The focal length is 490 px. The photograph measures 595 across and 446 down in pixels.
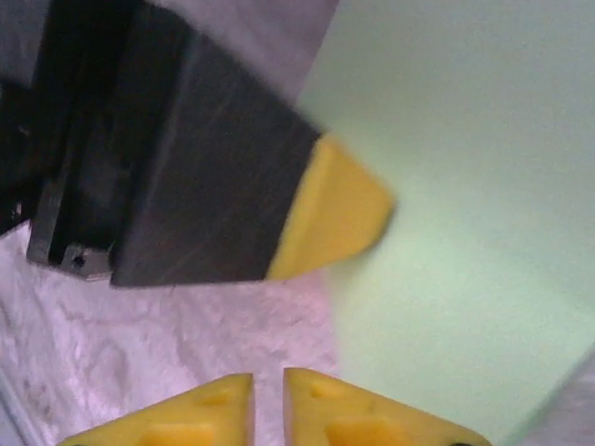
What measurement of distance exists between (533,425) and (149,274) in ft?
0.30

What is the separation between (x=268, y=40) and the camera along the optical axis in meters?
0.16

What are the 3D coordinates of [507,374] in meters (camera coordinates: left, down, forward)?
(-0.049, 0.036, 0.117)

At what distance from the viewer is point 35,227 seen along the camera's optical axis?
0.10 metres

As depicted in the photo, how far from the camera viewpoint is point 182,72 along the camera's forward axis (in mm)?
94

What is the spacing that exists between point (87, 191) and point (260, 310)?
76 mm

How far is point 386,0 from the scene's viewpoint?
0.14 m

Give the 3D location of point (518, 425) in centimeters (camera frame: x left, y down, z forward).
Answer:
(-5.1, 4.7, 11.6)

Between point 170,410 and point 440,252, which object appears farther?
point 440,252

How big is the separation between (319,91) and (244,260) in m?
0.07

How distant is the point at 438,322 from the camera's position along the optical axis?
5.00 inches

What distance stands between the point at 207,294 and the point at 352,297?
61 millimetres

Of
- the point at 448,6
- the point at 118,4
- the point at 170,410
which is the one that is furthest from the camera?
the point at 448,6

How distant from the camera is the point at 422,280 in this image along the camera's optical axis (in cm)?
13.0

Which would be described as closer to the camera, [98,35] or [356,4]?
[98,35]

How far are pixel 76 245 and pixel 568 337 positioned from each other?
0.365 feet

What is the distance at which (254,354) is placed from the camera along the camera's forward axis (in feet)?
0.54

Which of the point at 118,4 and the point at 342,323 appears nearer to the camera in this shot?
the point at 118,4

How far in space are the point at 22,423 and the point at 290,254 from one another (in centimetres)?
25.1

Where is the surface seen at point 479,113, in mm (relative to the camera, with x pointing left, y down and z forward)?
(-44, -27, 121)

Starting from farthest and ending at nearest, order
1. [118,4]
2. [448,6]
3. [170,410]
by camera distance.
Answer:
1. [448,6]
2. [118,4]
3. [170,410]

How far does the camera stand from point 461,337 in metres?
0.12

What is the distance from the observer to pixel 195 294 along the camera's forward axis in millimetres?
182
